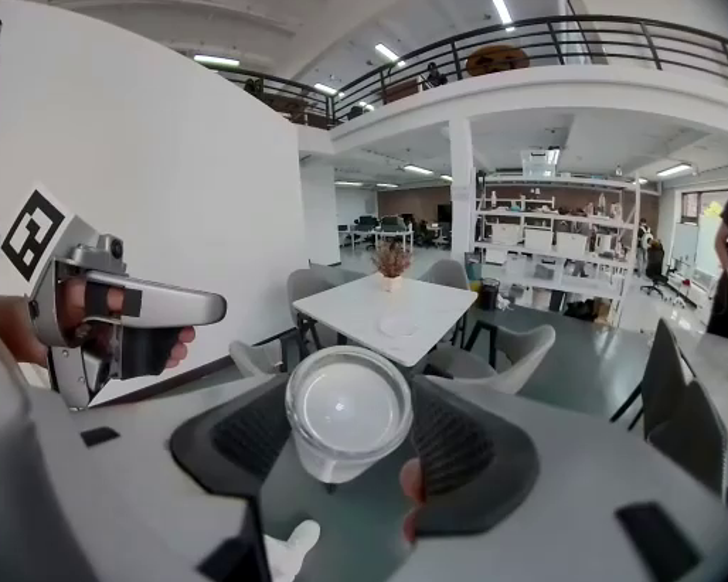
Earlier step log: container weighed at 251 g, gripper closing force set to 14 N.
Query: Check whether the distance from the camera to the spot at [349, 411] is below 0.2 m.
Result: yes
Query: Pick the farther one: the spot at pixel [495, 268] or the spot at [397, 327].
Result: The spot at pixel [495, 268] is farther.
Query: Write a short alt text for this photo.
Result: A gripper holds a clear container near a white table in a bright office-like space with a railed upper level.
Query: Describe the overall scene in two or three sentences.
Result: A gripper with black textured pads holds a clear glass-like container in an open, bright indoor space. Beyond it is a white table with a small dried-looking plant on it and grey chairs around it, with white shelving full of items further back. A second handheld device with a black-and-white marker is on the left, and a railed upper level runs overhead.
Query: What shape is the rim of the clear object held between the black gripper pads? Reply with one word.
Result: Round
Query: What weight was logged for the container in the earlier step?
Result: 251 g
